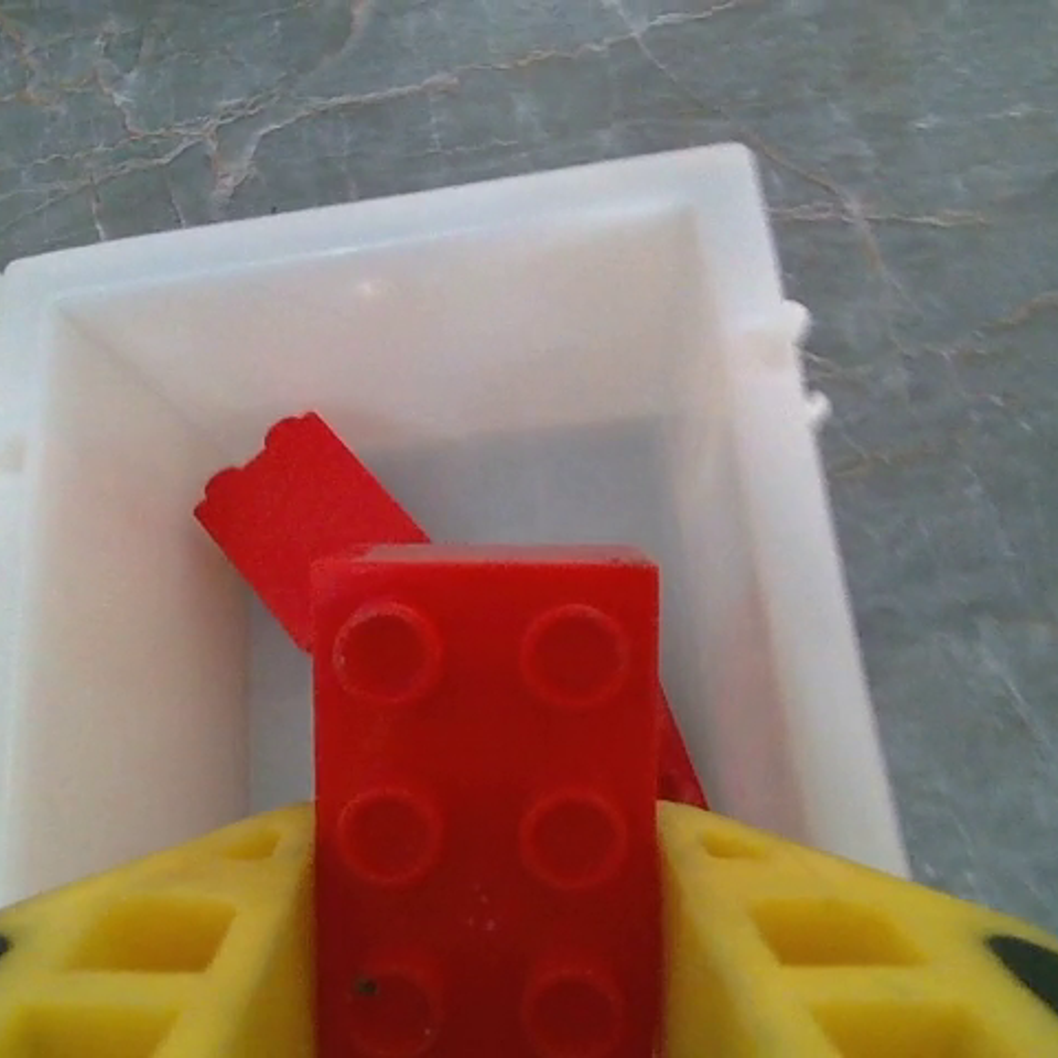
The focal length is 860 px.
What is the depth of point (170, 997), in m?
0.057
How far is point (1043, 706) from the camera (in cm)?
17.2
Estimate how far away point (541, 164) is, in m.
0.227
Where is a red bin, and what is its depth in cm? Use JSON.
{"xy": [748, 441], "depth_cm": 11.6}
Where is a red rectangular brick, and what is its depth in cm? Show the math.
Position in the image: (488, 772)
Endpoints: (316, 802), (655, 802)
Size in pixels = 655 - 316 = 339 px
Actual size ≈ 3.1 cm
Depth = focal length · actual size / size in pixels = 860 · 3.1 / 339 = 7.9 cm
